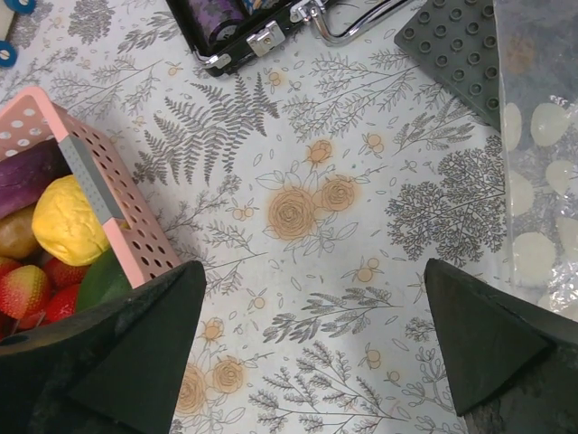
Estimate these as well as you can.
Input: If you measured straight from the spot at pixel (560, 239) to the spot at pixel (200, 23) with a ruler, what would you get? Measure in mm.
Output: Approximately 325 millimeters.
Input: Depth-wise, which is further back, the spot at pixel (109, 349) or the spot at pixel (200, 23)?
Output: The spot at pixel (200, 23).
Input: How far is the spot at pixel (100, 277) from me, looking through this camera? Measure in mm.
Output: Approximately 302 millimeters.
Input: Find the distance between the spot at pixel (516, 243) and the camera. Measure in mm.
Output: Approximately 264 millimeters.
Input: the camera and the spot at pixel (431, 165) more than 700 millimeters apart? Reply YES or NO.
Output: NO.
Input: camera to the spot at pixel (472, 23) distance pls
Measure in mm.
Output: Approximately 278 millimeters.
Input: How far from the camera would you say the spot at pixel (560, 239) is? Measure in mm.
Output: Approximately 255 millimeters.
Input: How far is the spot at pixel (472, 23) located from the spot at pixel (431, 165)? Measure in mm.
Output: Approximately 107 millimeters.
